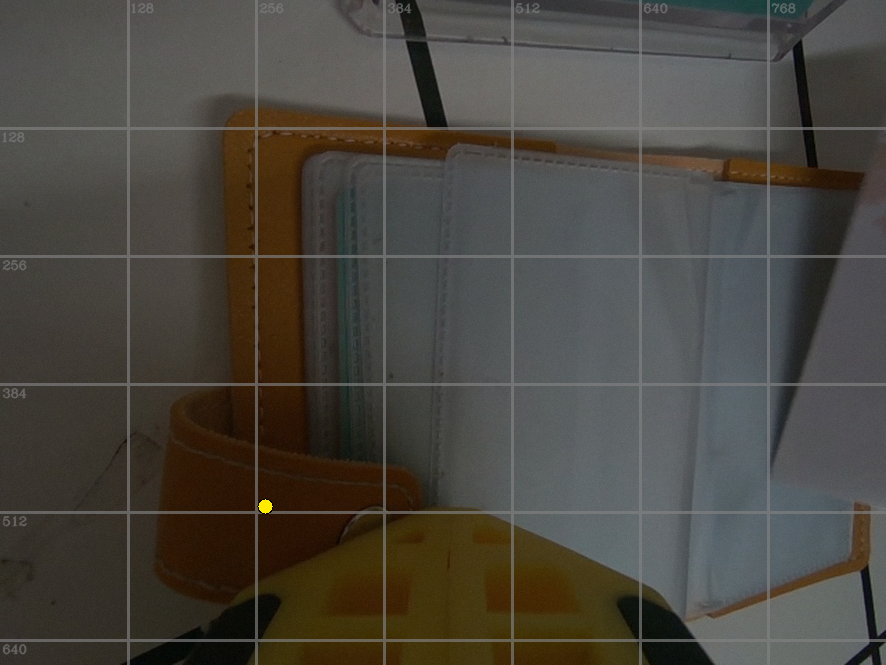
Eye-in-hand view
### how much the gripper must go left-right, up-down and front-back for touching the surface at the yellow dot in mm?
25 mm to the left / 20 mm up / 14 mm back.

